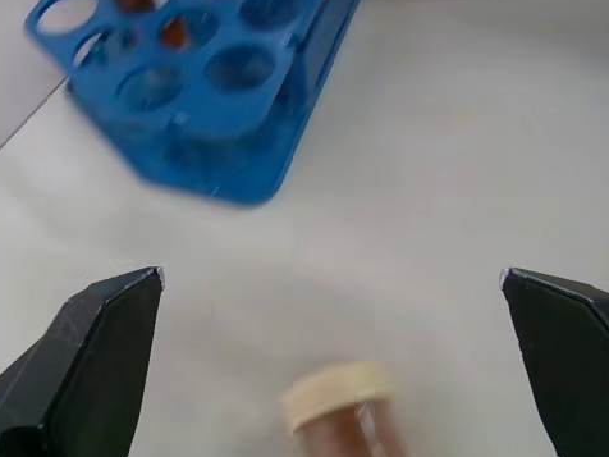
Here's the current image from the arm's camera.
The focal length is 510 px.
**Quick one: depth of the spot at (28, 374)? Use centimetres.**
Its depth is about 6.3 centimetres.

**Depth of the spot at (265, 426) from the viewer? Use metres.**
0.172 metres, roughly.

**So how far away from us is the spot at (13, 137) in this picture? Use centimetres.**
It's 27.6 centimetres away.

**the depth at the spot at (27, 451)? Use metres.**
Roughly 0.058 metres.

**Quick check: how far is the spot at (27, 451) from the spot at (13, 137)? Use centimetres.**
Just about 26.4 centimetres.

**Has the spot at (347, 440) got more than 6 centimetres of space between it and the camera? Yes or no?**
yes

